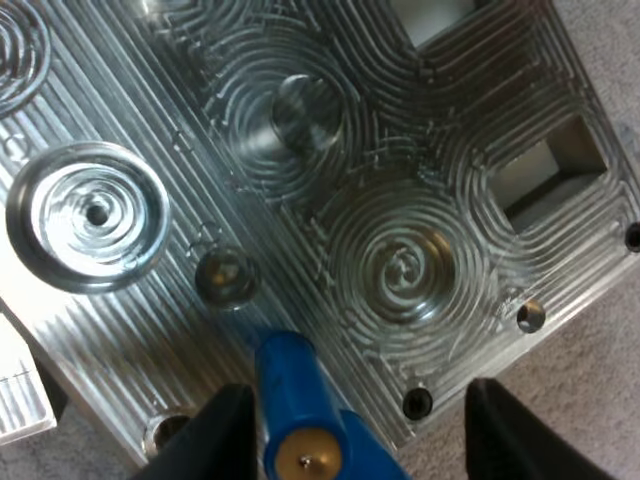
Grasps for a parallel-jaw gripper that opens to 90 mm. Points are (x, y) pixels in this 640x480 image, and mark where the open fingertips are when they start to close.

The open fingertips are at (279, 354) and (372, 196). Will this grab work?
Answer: No

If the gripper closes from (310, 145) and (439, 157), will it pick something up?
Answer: No

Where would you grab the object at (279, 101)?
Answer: [[205, 122], [348, 128]]

